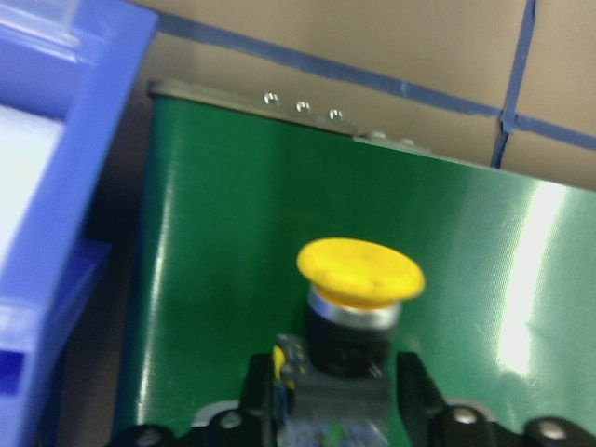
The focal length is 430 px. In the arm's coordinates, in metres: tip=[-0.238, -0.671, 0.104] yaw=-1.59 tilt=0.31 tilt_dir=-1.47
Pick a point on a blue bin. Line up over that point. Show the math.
Blue bin: pixel (71, 55)
Where the gripper would land: (333, 379)
Error right in the picture ≈ -0.086 m
Error up in the picture ≈ 0.118 m
Picture right, in the arm's axes = (cos(yaw), sin(yaw)) = (cos(-1.59), sin(-1.59)) = (-0.019, -1.000)
Picture up, in the arm's axes = (-sin(yaw), cos(yaw)) = (1.000, -0.019)
Move = error right · picture right + error up · picture up = -0.086 · (-0.019, -1.000) + 0.118 · (1.000, -0.019) = (0.120, 0.084) m
Target = tip + move = (-0.238, -0.671) + (0.120, 0.084) = (-0.118, -0.587) m
Length of the move = √(0.120² + 0.084²) = 0.146 m
Lined up to begin with (within 0.02 m)? 0.146 ≥ 0.02, so no
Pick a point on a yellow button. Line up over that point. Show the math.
Yellow button: pixel (358, 274)
Where the gripper would land: (333, 379)
Error right in the picture ≈ 0.003 m
Error up in the picture ≈ 0.042 m
Picture right, in the arm's axes = (cos(yaw), sin(yaw)) = (cos(-1.59), sin(-1.59)) = (-0.019, -1.000)
Picture up, in the arm's axes = (-sin(yaw), cos(yaw)) = (1.000, -0.019)
Move = error right · picture right + error up · picture up = 0.003 · (-0.019, -1.000) + 0.042 · (1.000, -0.019) = (0.042, -0.004) m
Target = tip + move = (-0.238, -0.671) + (0.042, -0.004) = (-0.196, -0.675) m
Length of the move = √(0.042² + (-0.004)²) = 0.042 m
Lined up to begin with (within 0.02 m)? 0.042 ≥ 0.02, so no
